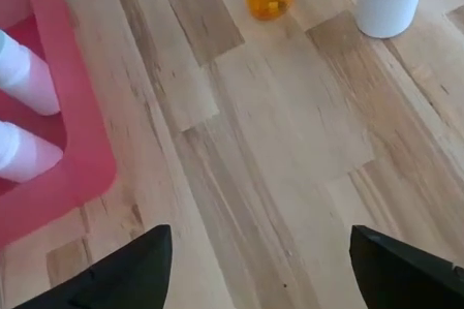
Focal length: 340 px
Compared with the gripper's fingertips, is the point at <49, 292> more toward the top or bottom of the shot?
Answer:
The point at <49, 292> is closer to the bottom edge than the gripper's fingertips.
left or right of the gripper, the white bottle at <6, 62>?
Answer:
Left, as far as I can tell.
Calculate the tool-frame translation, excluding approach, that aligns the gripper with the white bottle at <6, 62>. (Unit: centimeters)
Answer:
It's 18.1 centimeters left and 5.1 centimeters up in the gripper's frame.
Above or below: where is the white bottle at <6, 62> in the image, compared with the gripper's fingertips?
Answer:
The white bottle at <6, 62> appears above the gripper's fingertips in the image.
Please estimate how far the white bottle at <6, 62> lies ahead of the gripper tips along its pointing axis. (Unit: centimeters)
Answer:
16.7 centimeters more.
